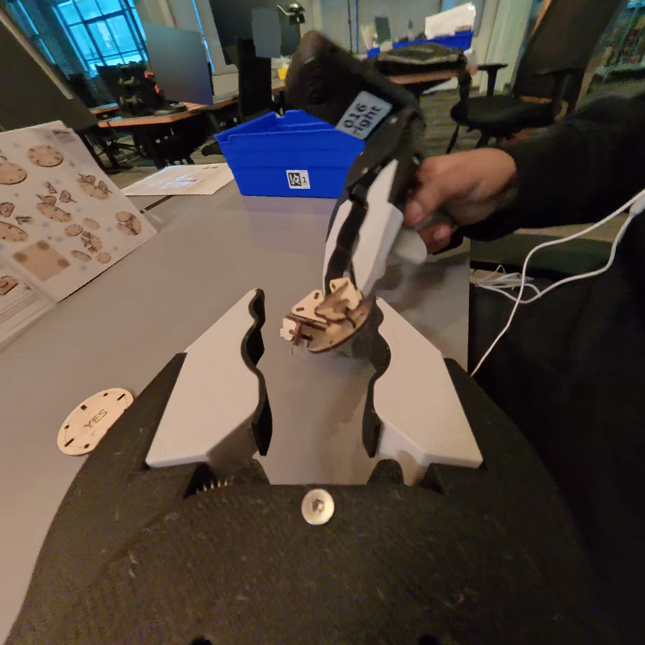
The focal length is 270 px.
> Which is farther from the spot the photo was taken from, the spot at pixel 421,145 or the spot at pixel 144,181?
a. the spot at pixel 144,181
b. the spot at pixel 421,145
a.
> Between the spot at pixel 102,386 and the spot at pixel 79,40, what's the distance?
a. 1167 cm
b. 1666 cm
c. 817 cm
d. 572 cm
c.
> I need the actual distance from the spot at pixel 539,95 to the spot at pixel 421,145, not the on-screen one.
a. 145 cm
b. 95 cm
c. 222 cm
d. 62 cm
c.
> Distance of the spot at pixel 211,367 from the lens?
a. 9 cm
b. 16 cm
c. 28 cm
a.
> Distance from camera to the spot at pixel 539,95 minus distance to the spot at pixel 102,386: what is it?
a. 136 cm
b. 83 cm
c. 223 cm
a.
